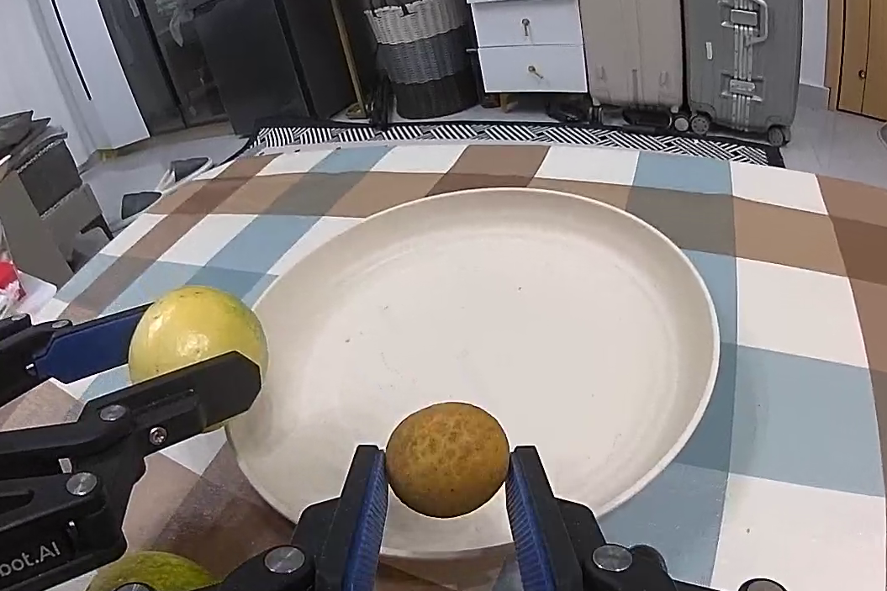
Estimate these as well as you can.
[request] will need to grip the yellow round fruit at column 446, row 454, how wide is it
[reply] 2.8cm.
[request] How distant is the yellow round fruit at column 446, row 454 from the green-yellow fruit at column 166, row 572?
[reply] 9.2cm.
